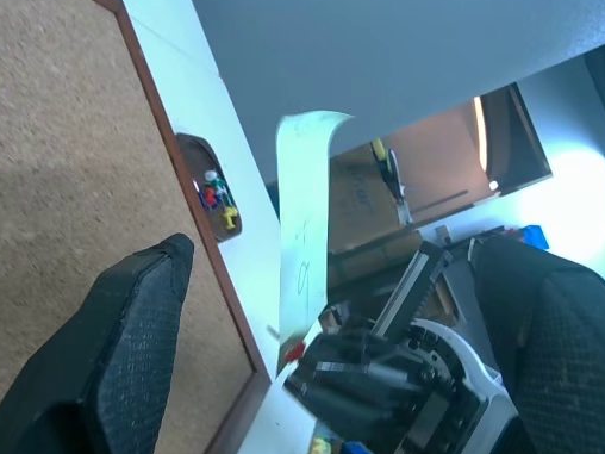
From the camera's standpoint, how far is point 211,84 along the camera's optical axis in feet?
1.831

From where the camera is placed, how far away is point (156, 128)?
310 millimetres

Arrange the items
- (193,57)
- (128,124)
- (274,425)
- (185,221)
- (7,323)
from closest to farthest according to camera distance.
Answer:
(7,323), (128,124), (185,221), (274,425), (193,57)

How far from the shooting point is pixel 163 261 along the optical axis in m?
0.085

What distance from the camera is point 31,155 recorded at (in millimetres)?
179

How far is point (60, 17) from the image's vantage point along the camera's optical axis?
9.34 inches

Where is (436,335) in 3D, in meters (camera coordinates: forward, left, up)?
(0.218, -0.062, -0.050)

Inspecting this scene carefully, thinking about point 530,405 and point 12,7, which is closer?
point 530,405

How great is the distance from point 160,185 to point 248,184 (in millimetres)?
272

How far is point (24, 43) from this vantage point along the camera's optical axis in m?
0.200

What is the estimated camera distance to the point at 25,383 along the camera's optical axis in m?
0.060

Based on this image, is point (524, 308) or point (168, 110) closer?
point (524, 308)

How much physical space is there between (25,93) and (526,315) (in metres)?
0.200

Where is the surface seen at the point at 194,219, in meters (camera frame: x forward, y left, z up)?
(0.316, 0.073, 0.004)

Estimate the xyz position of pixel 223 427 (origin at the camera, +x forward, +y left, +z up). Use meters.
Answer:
(0.248, 0.042, -0.106)

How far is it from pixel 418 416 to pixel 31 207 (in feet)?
0.567

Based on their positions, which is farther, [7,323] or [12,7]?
[12,7]

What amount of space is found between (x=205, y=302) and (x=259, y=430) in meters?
0.110

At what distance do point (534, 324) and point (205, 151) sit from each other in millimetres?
350

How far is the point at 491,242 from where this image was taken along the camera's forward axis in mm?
99

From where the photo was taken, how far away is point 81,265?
0.607 feet

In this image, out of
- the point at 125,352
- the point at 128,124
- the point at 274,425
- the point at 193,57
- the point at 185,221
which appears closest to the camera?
the point at 125,352

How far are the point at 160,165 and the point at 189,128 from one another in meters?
0.137
